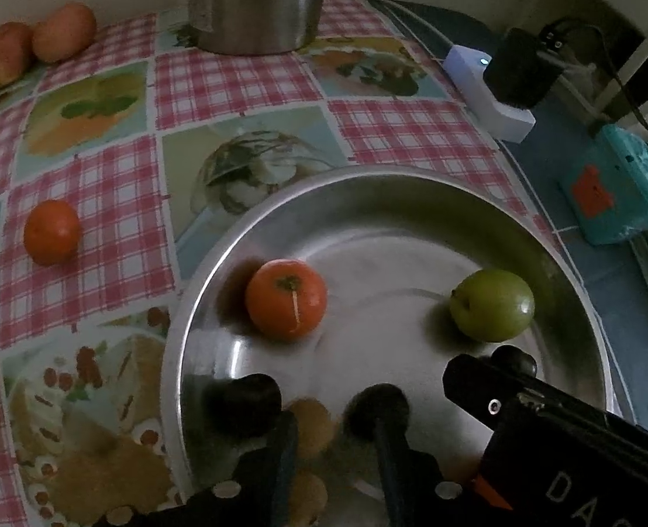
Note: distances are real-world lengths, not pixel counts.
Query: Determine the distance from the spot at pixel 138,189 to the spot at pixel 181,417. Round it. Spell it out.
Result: Six inches.
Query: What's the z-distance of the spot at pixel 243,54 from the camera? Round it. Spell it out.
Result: Eleven inches.
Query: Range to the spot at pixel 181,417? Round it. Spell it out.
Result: Five inches.
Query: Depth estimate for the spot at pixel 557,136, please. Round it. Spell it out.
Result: Twelve inches.
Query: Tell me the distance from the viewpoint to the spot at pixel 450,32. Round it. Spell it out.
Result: Fifteen inches.
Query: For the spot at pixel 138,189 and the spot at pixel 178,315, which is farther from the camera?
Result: The spot at pixel 138,189.
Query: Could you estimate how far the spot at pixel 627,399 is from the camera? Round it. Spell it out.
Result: Seven inches.
